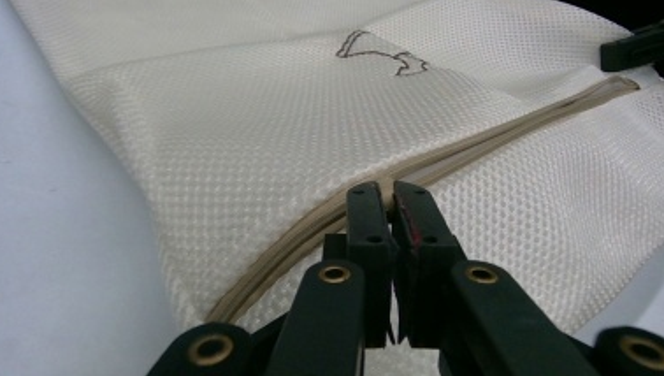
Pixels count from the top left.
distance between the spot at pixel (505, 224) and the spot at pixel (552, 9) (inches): 10
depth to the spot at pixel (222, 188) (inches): 6
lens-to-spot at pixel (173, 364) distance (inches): 2
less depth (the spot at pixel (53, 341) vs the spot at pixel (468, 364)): spot at pixel (468, 364)
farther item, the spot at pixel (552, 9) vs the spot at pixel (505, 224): spot at pixel (552, 9)
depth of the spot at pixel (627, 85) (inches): 11
